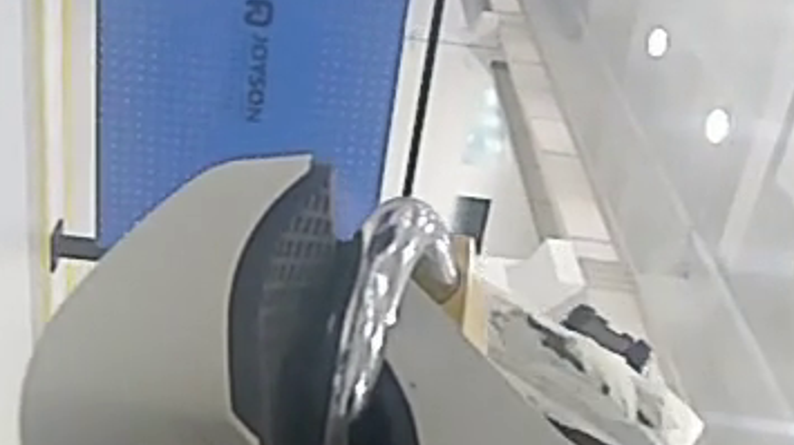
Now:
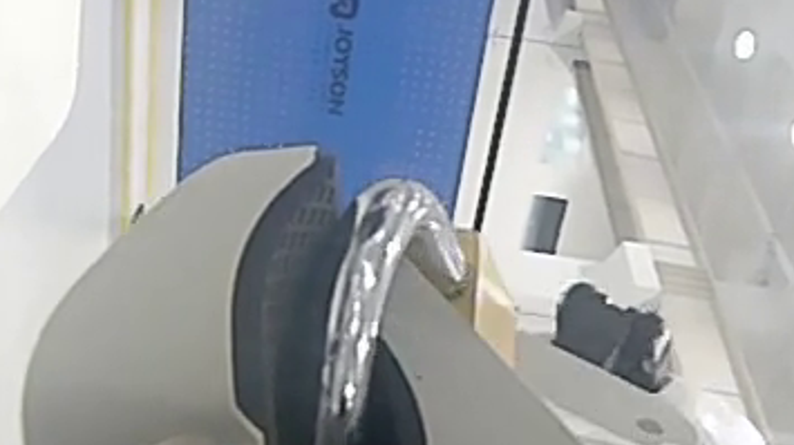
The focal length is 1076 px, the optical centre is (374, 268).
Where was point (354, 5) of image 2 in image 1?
[268, 12]
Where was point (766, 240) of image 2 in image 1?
[685, 232]
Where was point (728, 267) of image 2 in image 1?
[649, 260]
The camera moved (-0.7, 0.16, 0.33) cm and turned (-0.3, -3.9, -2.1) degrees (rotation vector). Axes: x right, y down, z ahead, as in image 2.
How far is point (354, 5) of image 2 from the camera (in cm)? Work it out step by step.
In image 1: (268, 12)
Lens distortion: small
Corrected for the turn = (268, 12) rotated by (0.3, 3.9, 2.1) degrees = (351, 5)
Disparity in x = 351 - 354 = -3 px, too small to triangulate
Depth by eye ~ 334.0 cm
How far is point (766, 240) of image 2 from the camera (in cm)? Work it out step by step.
In image 1: (685, 232)
Lens distortion: small
Corrected for the turn = (685, 232) rotated by (0.3, 3.9, 2.1) degrees = (767, 239)
Disparity in x = 767 - 766 = 1 px, too small to triangulate
Depth by eye ~ 735.3 cm
